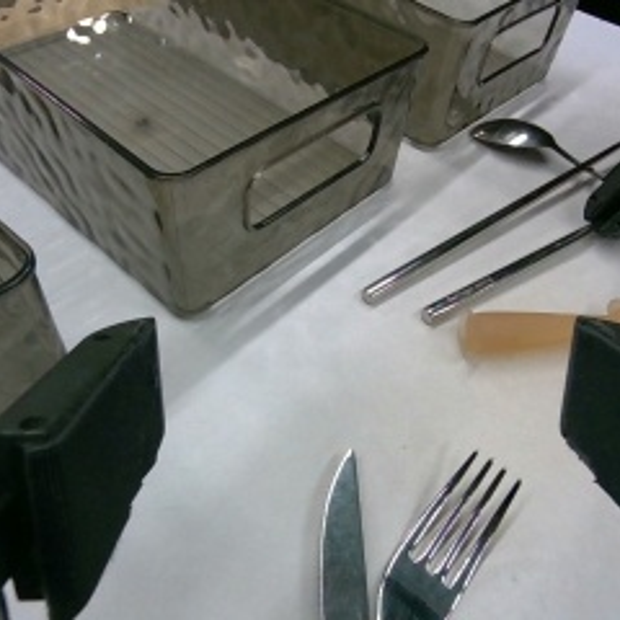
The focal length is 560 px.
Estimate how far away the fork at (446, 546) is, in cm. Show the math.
Real size ≈ 2.4 cm
Edge pixels: (413, 527), (478, 565)
Size in pixels = √((478 - 413)² + (565 - 527)²) = 75 px
Depth = focal length × real size / size in pixels = 560 × 2.4 / 75 = 17.9 cm
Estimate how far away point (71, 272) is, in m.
0.250
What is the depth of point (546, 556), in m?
0.191
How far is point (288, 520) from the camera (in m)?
0.191
